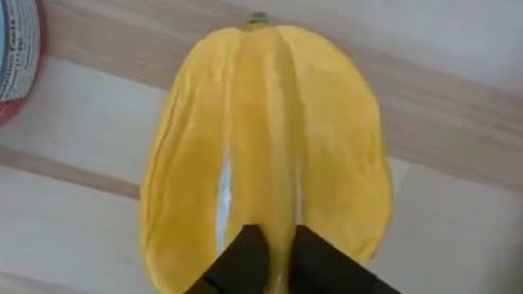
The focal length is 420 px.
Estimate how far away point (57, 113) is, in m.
0.152
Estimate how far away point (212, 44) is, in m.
0.116
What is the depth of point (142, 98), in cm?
15.2
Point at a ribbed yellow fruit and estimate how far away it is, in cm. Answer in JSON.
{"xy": [271, 118], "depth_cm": 10.5}
